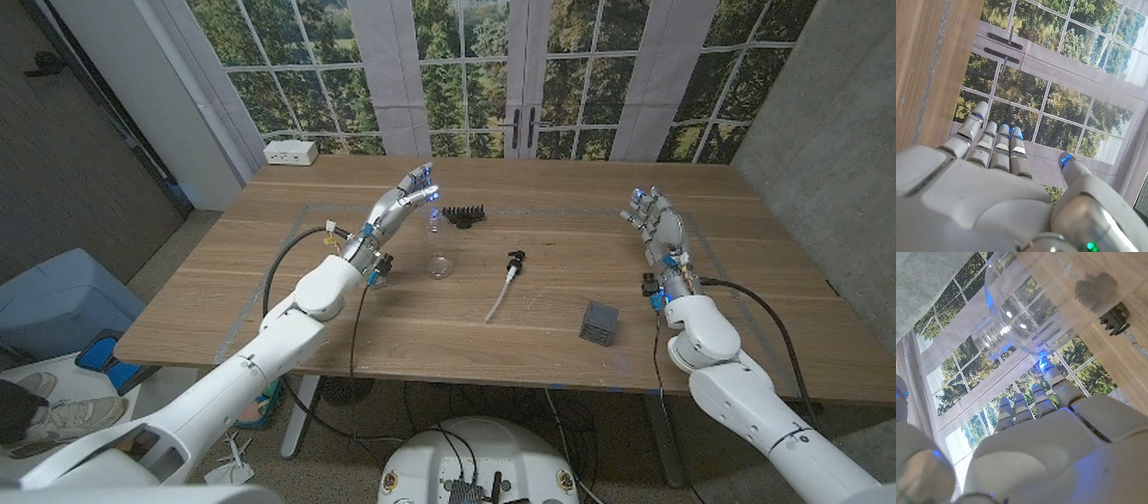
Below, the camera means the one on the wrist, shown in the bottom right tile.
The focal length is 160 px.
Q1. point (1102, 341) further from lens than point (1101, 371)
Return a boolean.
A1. False

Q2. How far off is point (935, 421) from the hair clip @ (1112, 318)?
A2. 30.7 in.

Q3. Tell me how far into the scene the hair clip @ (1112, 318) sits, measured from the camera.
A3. 9.4 in.

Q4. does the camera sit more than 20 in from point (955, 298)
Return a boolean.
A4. True

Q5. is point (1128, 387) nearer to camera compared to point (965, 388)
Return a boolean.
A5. True

